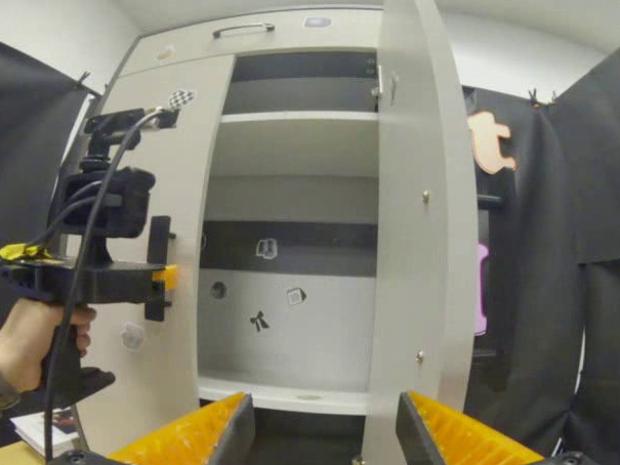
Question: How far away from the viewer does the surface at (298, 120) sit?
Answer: Estimated at 45.6 cm.

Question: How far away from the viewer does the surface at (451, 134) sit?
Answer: Estimated at 14.9 cm.

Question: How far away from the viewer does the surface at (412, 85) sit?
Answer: Estimated at 21.7 cm.

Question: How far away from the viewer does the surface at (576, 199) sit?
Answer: Estimated at 80.0 cm.

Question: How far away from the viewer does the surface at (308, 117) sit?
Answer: Estimated at 44.8 cm.

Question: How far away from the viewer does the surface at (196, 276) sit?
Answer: Estimated at 40.6 cm.

